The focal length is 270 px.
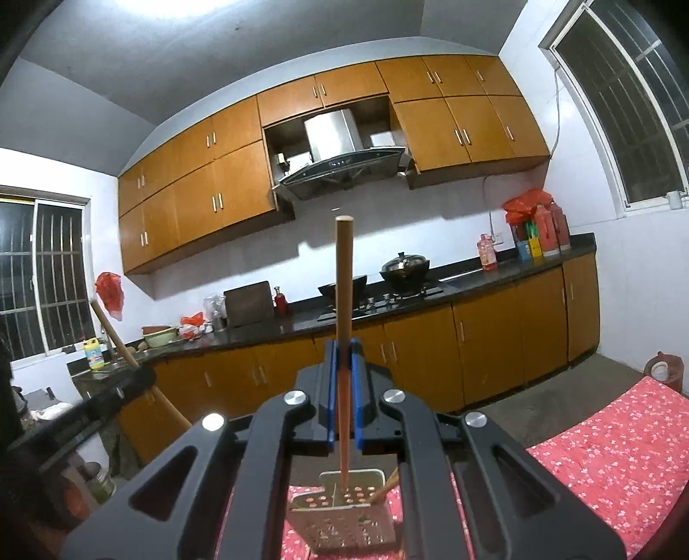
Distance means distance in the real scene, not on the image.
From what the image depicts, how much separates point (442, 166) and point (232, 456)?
1.712 m

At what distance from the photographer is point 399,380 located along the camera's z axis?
1.348 m

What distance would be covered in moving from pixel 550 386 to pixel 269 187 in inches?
87.24

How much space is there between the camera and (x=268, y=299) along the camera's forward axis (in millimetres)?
1950

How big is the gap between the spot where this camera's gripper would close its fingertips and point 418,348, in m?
1.300

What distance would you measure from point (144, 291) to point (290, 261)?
5.056 feet

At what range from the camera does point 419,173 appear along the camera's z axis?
1.497m

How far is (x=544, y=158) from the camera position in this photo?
1391 millimetres

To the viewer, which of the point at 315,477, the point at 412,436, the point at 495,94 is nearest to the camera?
the point at 412,436

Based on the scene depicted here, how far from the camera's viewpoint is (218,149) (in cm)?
159.7

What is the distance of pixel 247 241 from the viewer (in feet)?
6.566

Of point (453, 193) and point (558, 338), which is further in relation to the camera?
point (453, 193)

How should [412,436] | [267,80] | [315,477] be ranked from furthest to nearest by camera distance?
[267,80], [315,477], [412,436]

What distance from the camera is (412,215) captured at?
1843mm

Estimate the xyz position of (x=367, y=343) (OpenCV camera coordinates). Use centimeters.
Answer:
(12.4, 32.8, 135.4)

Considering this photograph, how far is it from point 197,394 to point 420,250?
6.162 ft

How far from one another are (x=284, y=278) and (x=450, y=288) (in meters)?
1.192

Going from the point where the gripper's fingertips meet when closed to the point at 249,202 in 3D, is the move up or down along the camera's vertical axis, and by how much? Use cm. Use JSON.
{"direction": "up", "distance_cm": 54.8}

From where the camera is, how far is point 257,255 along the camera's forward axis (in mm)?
1994

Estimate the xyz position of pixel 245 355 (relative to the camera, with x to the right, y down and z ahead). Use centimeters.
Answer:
(-57.0, 43.2, 142.9)

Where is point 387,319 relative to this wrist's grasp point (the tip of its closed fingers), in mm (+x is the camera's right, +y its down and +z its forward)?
(227, 160, 1208)

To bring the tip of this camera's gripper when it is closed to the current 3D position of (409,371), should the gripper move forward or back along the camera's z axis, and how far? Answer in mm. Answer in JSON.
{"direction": "forward", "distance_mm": 1209}

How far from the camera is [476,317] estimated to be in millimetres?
1283

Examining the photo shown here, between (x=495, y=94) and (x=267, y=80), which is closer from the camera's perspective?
(x=495, y=94)

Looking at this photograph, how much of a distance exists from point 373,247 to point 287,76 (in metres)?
1.524

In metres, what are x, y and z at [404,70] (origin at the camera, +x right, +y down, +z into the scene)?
(0.437, -1.514, 1.420)

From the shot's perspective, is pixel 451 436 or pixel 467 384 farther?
pixel 467 384
